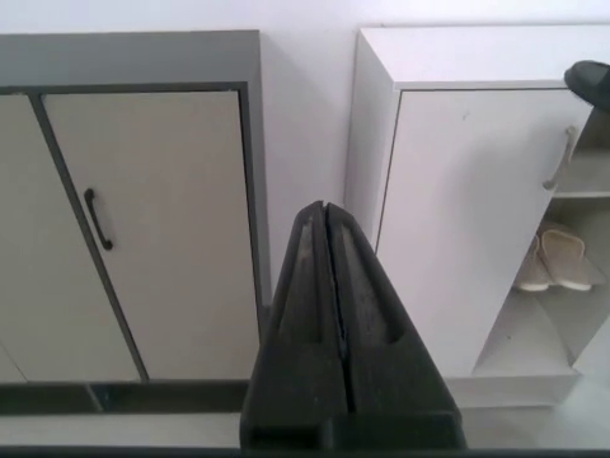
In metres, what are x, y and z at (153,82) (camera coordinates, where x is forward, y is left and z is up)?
(0.478, 0.173, 0.166)

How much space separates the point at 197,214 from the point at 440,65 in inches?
14.42

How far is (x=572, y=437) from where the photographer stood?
3.083ft

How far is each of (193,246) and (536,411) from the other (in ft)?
2.85

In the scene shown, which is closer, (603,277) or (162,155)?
(162,155)

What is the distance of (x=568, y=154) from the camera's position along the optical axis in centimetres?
55.3

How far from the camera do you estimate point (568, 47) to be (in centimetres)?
60.2

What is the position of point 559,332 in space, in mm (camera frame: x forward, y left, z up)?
(942, -553, -226)

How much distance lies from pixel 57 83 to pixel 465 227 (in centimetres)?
56.0

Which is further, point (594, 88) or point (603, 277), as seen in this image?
point (603, 277)

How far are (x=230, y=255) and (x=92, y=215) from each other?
0.20 m

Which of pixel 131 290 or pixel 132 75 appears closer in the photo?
pixel 132 75

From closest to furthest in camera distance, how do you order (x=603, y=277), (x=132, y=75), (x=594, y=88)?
(x=594, y=88), (x=132, y=75), (x=603, y=277)

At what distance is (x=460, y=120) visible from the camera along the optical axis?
51.5cm

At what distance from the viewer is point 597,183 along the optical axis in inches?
27.90

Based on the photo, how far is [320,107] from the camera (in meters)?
0.78

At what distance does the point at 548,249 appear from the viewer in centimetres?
85.2

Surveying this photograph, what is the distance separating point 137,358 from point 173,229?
1.117 ft

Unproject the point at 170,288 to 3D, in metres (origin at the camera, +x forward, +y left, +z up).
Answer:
(0.678, 0.218, -0.095)

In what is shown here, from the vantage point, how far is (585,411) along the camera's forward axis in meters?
0.98

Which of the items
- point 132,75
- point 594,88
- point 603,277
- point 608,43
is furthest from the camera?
point 603,277

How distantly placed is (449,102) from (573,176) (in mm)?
363

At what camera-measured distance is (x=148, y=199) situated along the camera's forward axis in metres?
0.57
